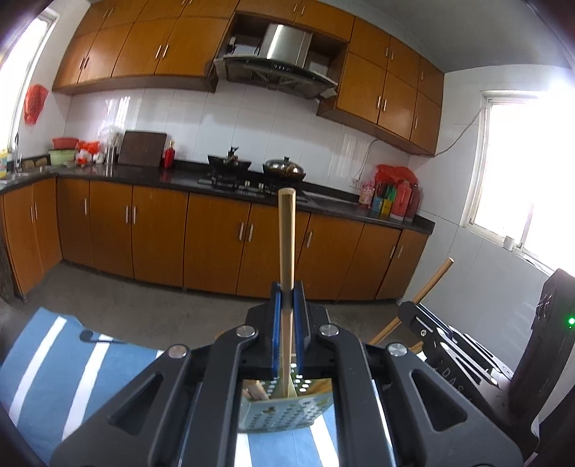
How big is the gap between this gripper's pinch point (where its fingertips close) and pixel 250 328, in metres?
0.05

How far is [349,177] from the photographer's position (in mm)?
1910

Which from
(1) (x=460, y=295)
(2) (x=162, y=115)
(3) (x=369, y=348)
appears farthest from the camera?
(2) (x=162, y=115)

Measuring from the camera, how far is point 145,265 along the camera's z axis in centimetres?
123.7

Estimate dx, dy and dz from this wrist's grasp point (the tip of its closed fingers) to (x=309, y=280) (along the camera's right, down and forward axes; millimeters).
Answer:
(158, 291, 1402)

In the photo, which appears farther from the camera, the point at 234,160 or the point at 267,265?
the point at 267,265

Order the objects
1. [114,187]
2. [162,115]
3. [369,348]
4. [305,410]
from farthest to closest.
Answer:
[162,115] > [114,187] > [305,410] > [369,348]

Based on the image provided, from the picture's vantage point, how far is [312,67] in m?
1.50

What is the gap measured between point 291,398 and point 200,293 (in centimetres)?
141.9

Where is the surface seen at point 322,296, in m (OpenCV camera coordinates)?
(0.270, 0.473, 1.616)

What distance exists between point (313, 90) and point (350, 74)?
308 mm

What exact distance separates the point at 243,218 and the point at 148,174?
2.433ft

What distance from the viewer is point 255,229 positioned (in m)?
1.32

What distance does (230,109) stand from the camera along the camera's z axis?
151.0 centimetres

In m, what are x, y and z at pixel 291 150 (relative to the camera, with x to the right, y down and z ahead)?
(0.039, -0.692, 1.727)

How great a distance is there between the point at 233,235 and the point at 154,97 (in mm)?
1375

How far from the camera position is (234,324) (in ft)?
4.11

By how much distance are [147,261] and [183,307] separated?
0.38 meters

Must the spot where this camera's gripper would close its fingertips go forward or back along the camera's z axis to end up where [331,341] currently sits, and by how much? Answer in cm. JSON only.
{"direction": "back", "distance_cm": 5.7}

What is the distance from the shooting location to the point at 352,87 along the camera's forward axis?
1295 mm

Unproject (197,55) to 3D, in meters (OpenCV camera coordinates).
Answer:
(-0.589, -1.177, 1.007)

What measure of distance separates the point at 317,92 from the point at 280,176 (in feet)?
2.42

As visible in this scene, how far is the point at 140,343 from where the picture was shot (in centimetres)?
86.5

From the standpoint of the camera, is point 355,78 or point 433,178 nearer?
point 355,78

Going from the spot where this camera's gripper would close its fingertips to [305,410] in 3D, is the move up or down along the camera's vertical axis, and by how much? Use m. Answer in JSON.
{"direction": "down", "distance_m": 0.188}

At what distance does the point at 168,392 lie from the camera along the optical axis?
0.154 ft

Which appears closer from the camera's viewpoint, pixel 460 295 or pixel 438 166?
pixel 460 295
